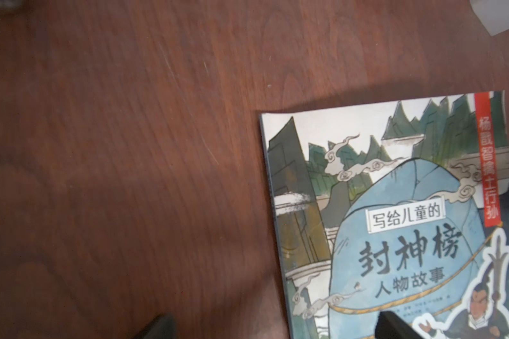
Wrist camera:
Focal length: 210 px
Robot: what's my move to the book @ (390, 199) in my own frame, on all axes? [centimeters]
7.7cm to the right, 1.9cm up and 6.8cm forward, gripper frame.
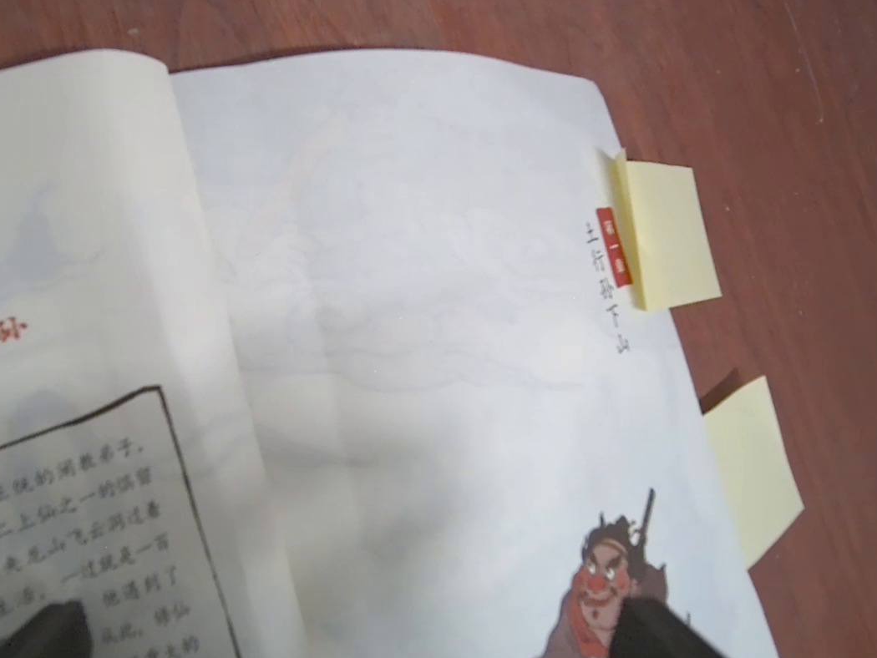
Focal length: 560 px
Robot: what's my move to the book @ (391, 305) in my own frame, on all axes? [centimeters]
0.8cm to the right, 2.3cm up and 6.0cm forward, gripper frame.
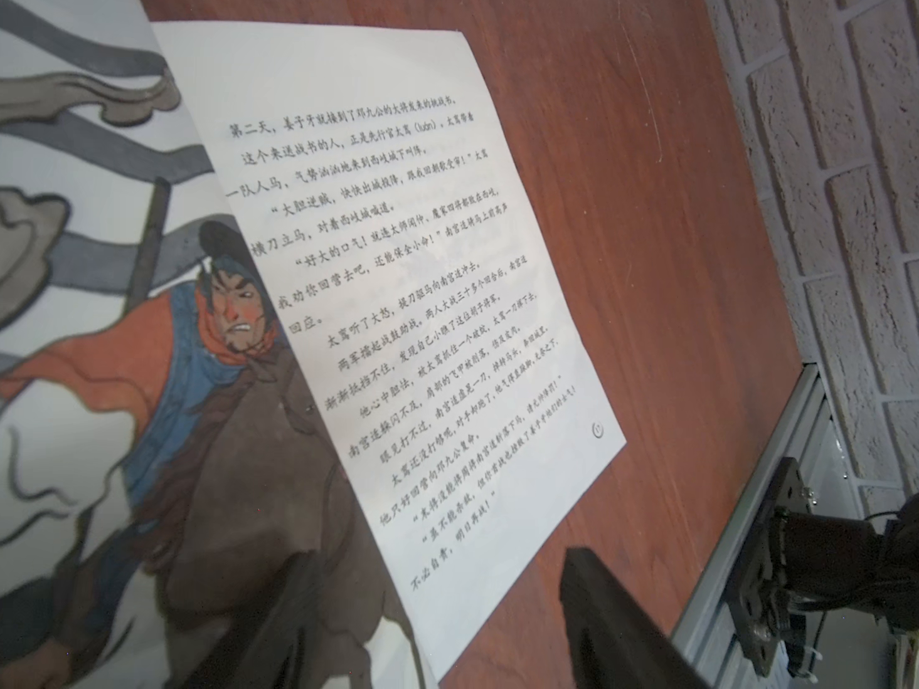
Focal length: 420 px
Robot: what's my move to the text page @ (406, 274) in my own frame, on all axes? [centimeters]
1.7cm to the left, 2.6cm up and 9.6cm forward, gripper frame.
